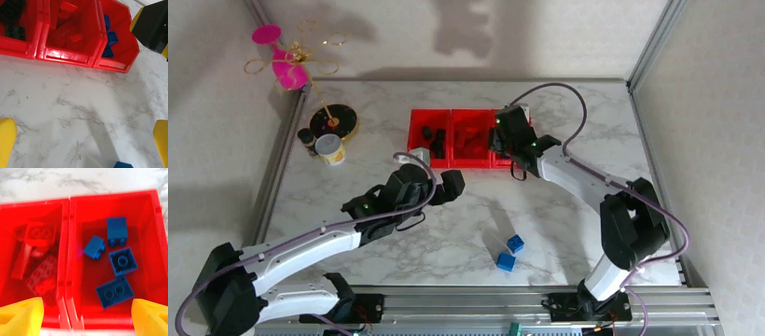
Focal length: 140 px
On which side, left or right, of the fingers is the containers seen at <68, 253>? Answer: left
If we only count the gripper's forward direction, how far is the containers seen at <68, 253> from the fingertips? [inches] Answer: 3.3
